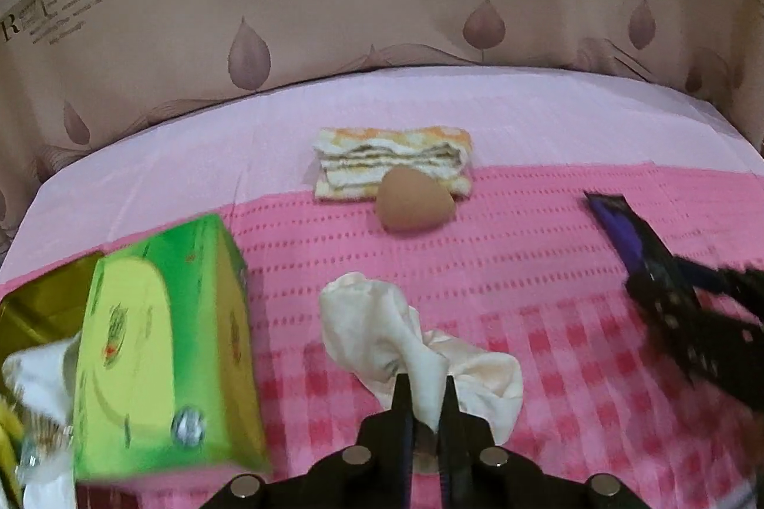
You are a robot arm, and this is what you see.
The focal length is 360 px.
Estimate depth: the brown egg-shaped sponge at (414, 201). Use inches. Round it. 9
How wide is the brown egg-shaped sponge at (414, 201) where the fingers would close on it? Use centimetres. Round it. 5
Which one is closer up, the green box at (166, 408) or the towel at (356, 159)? green box
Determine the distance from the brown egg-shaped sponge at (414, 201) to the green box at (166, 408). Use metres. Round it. 0.18
